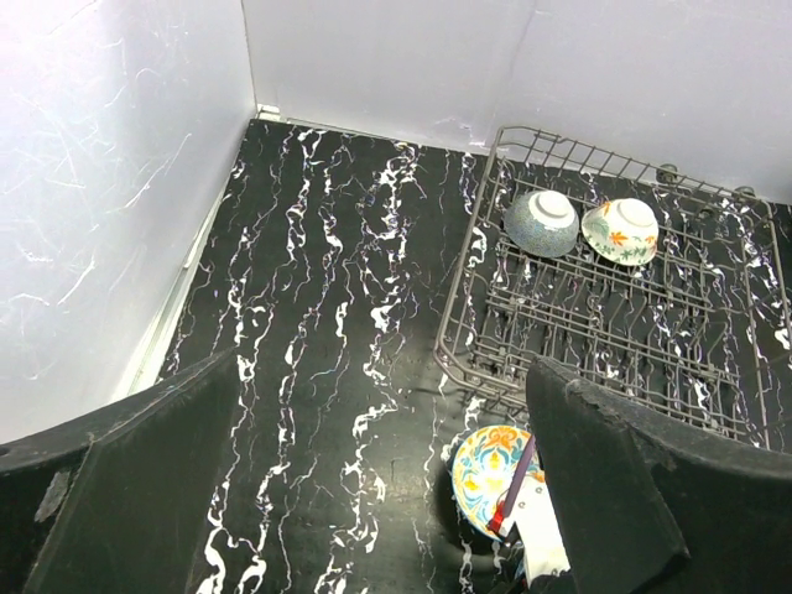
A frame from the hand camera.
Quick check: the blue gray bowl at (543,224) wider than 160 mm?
No.
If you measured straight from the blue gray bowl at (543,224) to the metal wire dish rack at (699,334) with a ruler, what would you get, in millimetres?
279 mm.
